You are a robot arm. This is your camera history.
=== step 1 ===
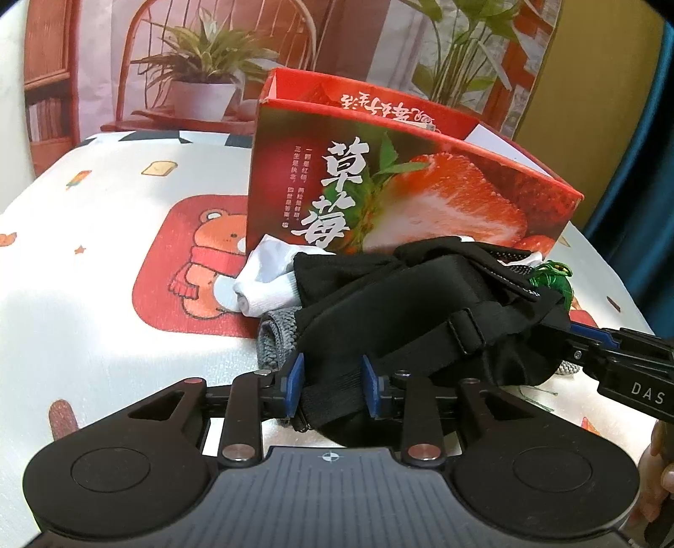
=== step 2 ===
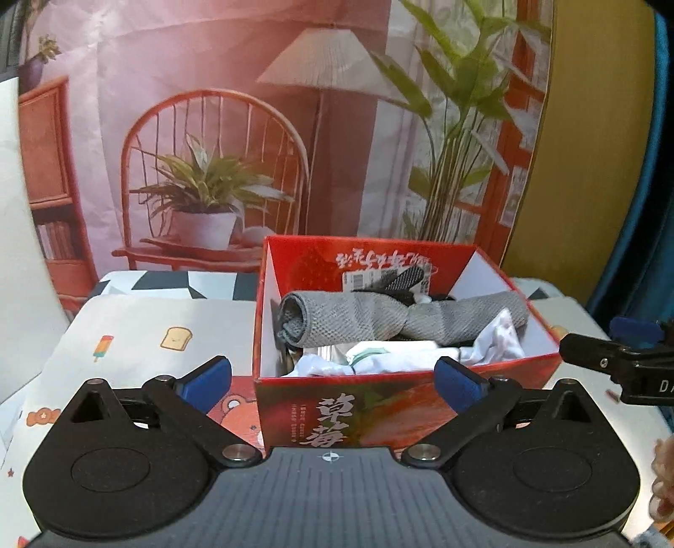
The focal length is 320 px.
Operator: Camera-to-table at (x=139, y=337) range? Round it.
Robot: 36 centimetres
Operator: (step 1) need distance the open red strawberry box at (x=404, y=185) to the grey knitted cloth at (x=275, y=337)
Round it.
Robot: 14 centimetres
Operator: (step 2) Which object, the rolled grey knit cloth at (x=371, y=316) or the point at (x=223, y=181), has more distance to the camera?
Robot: The point at (x=223, y=181)
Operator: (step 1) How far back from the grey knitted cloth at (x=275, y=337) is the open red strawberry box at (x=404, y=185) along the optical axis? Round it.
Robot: 4 centimetres
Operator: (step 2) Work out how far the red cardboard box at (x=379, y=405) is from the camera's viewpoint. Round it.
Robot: 22 centimetres
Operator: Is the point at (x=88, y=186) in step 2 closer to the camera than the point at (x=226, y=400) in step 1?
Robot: Nope
